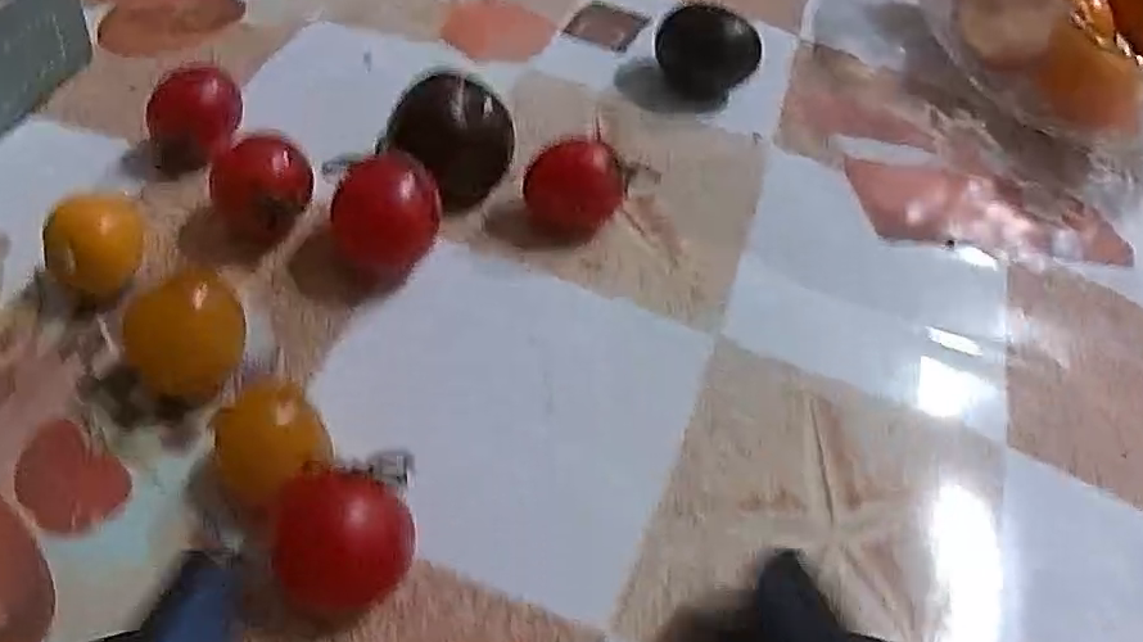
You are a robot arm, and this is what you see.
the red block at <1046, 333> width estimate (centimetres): not in frame
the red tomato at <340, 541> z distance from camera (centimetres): 11
